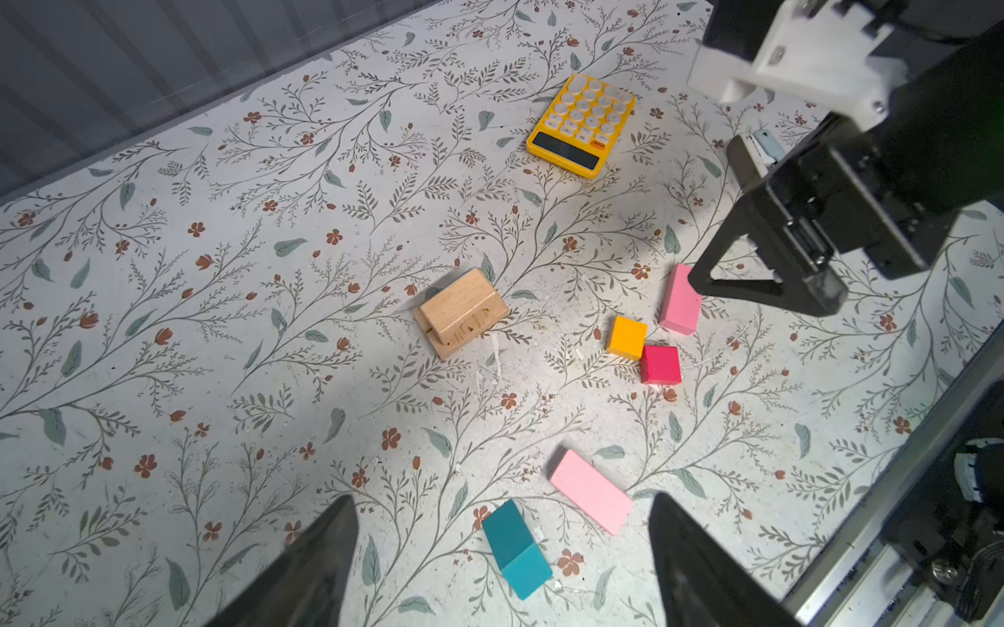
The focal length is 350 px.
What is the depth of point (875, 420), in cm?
31.0
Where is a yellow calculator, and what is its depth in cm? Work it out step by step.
Pixel: (581, 127)
Endpoints: (549, 106), (616, 142)
Size in pixels = sqrt((616 - 549)**2 + (142 - 106)**2) = 76 px
Physical size ~ 8.7 cm
Depth = focal length * physical size / size in pixels = 350 * 8.7 / 76 = 40.1 cm
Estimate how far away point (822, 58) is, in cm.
16.6
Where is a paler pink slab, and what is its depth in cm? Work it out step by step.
Pixel: (591, 491)
Endpoints: (575, 504), (601, 473)
Size in pixels = sqrt((601 - 575)**2 + (504 - 473)**2) = 40 px
Physical size ~ 3.0 cm
Depth = focal length * physical size / size in pixels = 350 * 3.0 / 40 = 26.2 cm
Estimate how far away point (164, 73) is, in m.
0.41
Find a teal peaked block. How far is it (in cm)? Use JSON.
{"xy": [516, 547], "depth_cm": 25.2}
